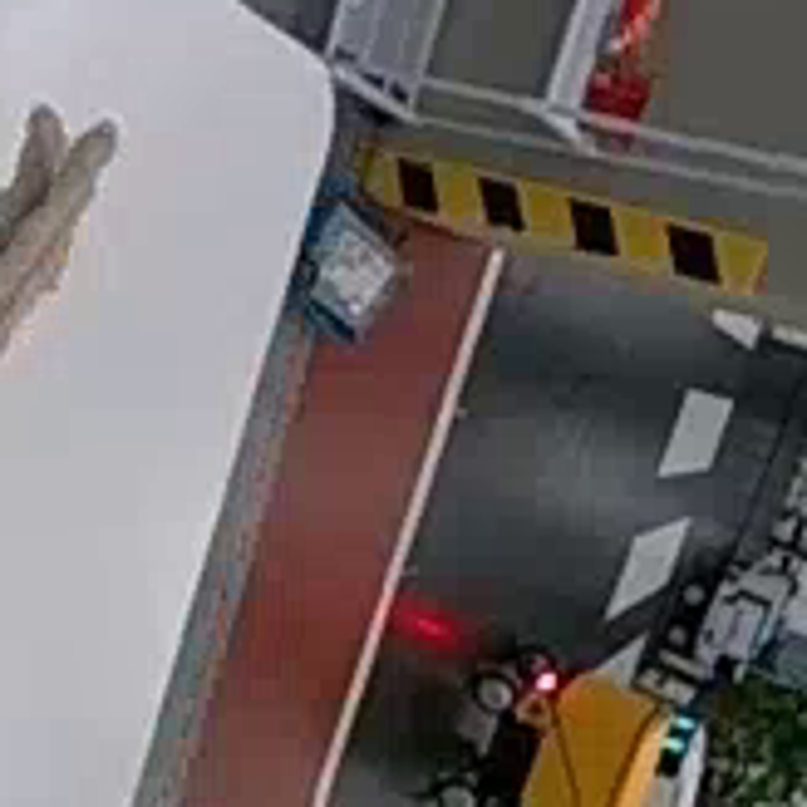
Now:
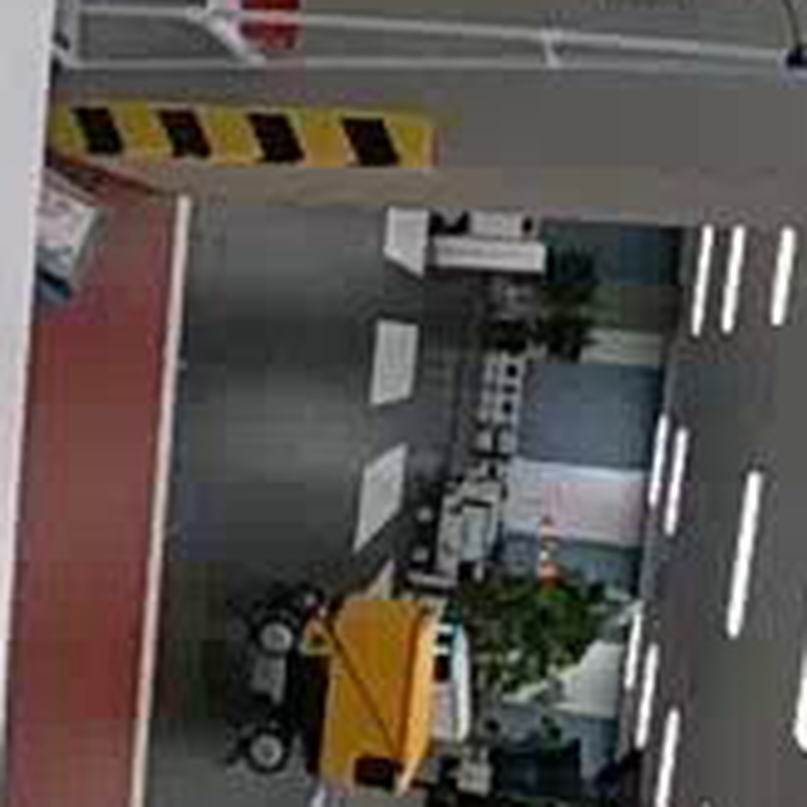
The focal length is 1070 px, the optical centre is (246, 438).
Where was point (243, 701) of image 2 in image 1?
[448, 744]
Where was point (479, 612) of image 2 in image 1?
[729, 715]
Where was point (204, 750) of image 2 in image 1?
[396, 784]
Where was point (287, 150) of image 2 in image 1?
[603, 243]
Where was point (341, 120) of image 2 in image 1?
[667, 227]
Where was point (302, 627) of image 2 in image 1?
[524, 691]
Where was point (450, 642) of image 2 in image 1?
[686, 737]
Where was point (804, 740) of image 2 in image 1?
out of view
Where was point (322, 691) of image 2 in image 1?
[529, 758]
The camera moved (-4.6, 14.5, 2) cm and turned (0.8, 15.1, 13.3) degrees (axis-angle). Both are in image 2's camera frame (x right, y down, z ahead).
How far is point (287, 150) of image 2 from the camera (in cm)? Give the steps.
Match in image 1: (603, 243)
Lens distortion: small
Without the rotation = (603, 243) rotated by (-0.8, -15.1, -13.3) degrees = (261, 225)
Disparity in y = 225 - 150 = 75 px
Pixels from centre = 225 - 438 = -213 px
Depth = (focal length · move down - pixels from centre · move ahead) / disparity = (1070 · 14.5 - (-213) · 2) / 75 = (15515 - (-426)) / 75 = 15941 / 75 = 212.5 cm
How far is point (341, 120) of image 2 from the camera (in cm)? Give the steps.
Match in image 1: (667, 227)
Lens distortion: small
Without the rotation = (667, 227) rotated by (-0.8, -15.1, -13.3) degrees = (314, 200)
Disparity in y = 200 - 120 = 80 px
Pixels from centre = 200 - 438 = -238 px
Depth = (focal length · move down - pixels from centre · move ahead) / disparity = (1070 · 14.5 - (-238) · 2) / 80 = (15515 - (-476)) / 80 = 15991 / 80 = 199.9 cm
